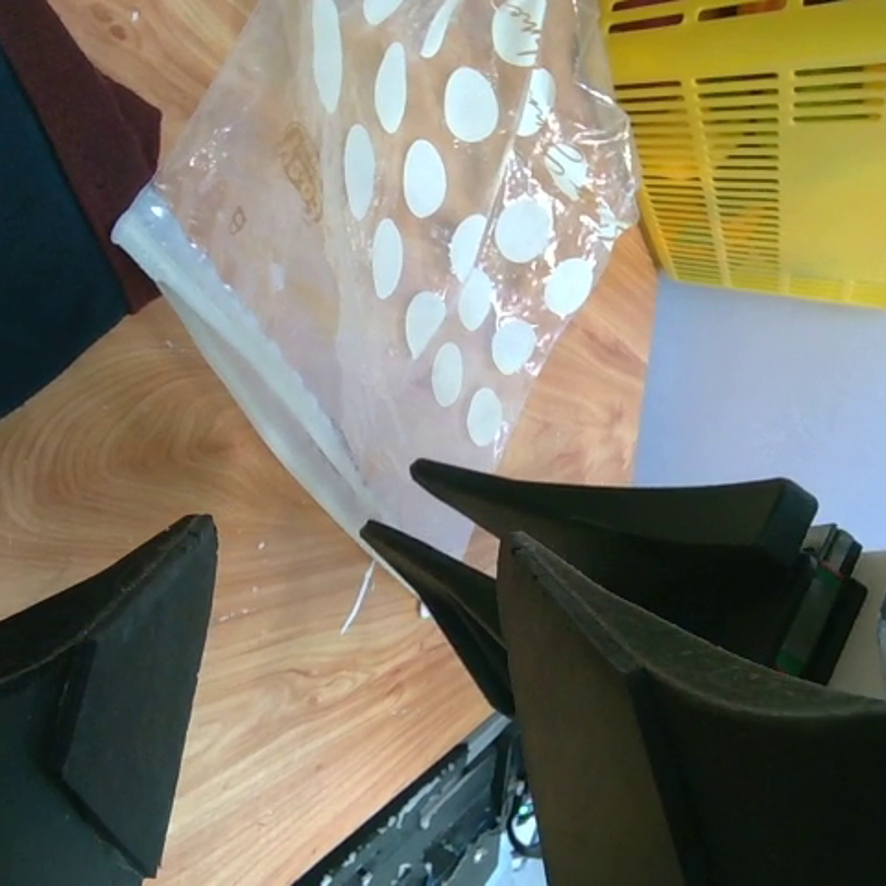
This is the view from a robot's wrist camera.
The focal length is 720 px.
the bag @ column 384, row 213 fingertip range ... 158 mm
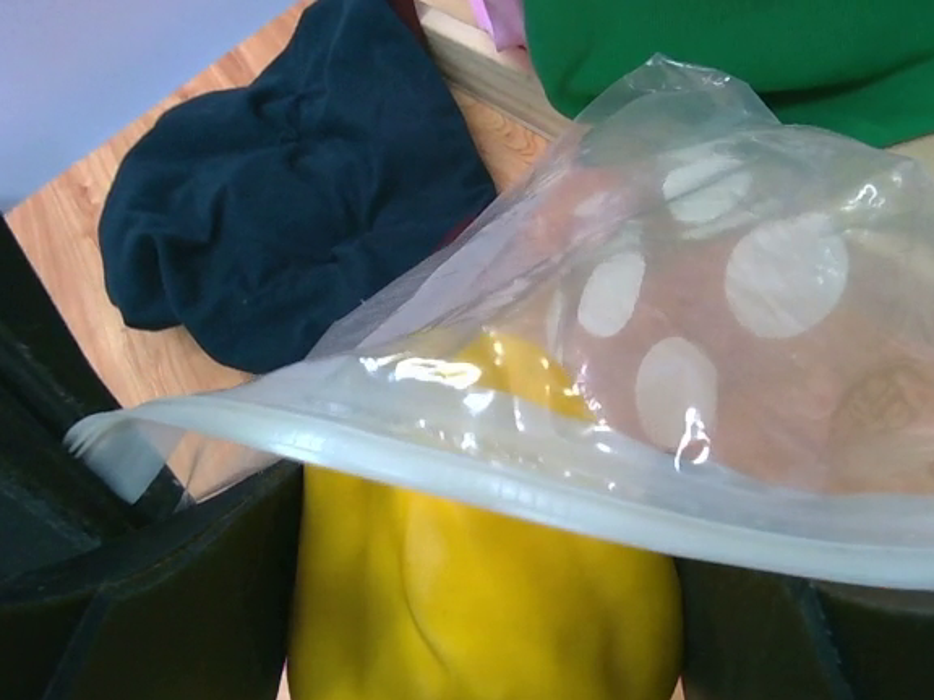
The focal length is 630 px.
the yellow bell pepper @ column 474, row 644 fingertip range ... 55 mm
